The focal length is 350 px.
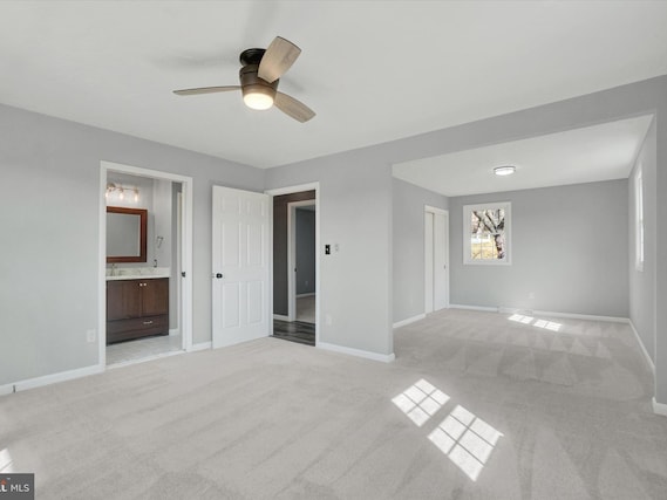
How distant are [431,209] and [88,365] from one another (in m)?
6.01

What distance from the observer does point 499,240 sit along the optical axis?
730 centimetres

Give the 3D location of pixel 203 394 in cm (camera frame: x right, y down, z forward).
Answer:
(-111, 123, 296)

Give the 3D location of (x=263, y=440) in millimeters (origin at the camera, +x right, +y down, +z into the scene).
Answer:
(-453, 1227, 2224)

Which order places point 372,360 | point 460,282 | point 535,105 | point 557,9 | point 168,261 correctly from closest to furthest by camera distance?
point 557,9 < point 535,105 < point 372,360 < point 168,261 < point 460,282

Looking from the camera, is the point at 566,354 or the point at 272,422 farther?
the point at 566,354

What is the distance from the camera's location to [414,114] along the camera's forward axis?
3252mm

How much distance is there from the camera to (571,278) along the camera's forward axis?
648cm

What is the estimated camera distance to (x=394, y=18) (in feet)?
6.32

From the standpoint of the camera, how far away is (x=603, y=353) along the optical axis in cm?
422

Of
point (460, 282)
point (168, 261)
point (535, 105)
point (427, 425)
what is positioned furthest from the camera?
point (460, 282)

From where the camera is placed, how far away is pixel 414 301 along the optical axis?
20.3 ft

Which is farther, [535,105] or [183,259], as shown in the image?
[183,259]

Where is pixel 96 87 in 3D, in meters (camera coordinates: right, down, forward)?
(-1.83, -1.26, 2.66)

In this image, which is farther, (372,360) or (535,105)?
(372,360)

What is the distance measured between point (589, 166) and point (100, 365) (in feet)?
22.1

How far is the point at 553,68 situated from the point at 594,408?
2579 mm

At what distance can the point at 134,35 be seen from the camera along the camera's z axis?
2.05m

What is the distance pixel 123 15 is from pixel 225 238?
2939mm

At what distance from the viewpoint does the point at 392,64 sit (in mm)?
2407

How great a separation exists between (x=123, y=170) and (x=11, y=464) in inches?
108

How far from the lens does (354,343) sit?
13.9ft

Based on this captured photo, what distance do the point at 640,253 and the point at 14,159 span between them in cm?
714
